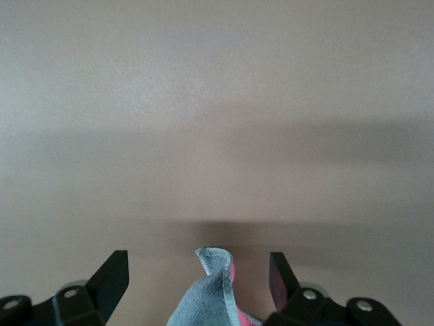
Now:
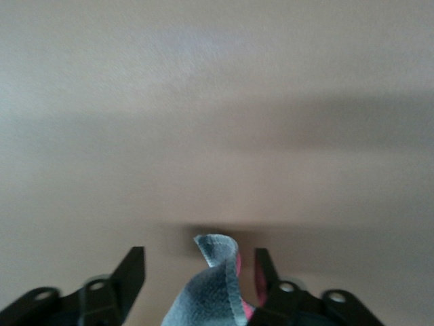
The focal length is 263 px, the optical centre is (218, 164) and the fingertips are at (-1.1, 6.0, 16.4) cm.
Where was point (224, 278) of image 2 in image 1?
[221, 283]
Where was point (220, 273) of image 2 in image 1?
[217, 280]
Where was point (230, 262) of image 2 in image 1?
[226, 270]
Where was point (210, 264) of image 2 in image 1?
[208, 273]
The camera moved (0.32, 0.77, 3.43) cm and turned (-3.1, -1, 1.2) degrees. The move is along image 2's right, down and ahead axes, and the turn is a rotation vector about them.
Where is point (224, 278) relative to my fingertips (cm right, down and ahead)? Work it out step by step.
In image 1: (221, 283)
Lens distortion: small, but there's too little parallax to triangulate reliably
Depth: about 14.9 cm
Right of the camera = (x - centre x) * depth / focal length = (224 - 218) * 14.9 / 263 = 0.3 cm
Down from the camera = (y - centre y) * depth / focal length = (278 - 164) * 14.9 / 263 = 6.5 cm
Offset = (right, down, depth) - fingertips = (0.3, 6.5, 14.9) - (-1.1, 6.0, 16.4) = (1.4, 0.5, -1.5) cm
Would the fingertips close on that exact spot? yes
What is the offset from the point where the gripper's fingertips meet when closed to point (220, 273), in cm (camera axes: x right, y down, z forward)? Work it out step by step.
In image 1: (217, 280)
Lens distortion: small, but there's too little parallax to triangulate reliably
Depth: about 15.2 cm
Right of the camera = (x - centre x) * depth / focal length = (220 - 218) * 15.2 / 263 = 0.1 cm
Down from the camera = (y - centre y) * depth / focal length = (273 - 164) * 15.2 / 263 = 6.3 cm
Offset = (right, down, depth) - fingertips = (0.1, 6.3, 15.2) - (-1.1, 6.0, 16.4) = (1.2, 0.3, -1.2) cm
Would the fingertips close on that exact spot? yes
